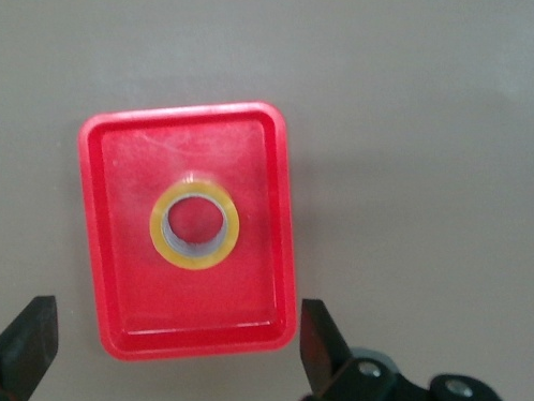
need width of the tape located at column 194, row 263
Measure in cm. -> Best guess: 11 cm.
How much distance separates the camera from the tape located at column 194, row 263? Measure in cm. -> Roughly 52 cm from the viewpoint.
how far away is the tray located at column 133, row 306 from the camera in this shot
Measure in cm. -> 58 cm or so.
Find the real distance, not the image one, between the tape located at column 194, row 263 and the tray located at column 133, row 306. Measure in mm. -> ~128 mm
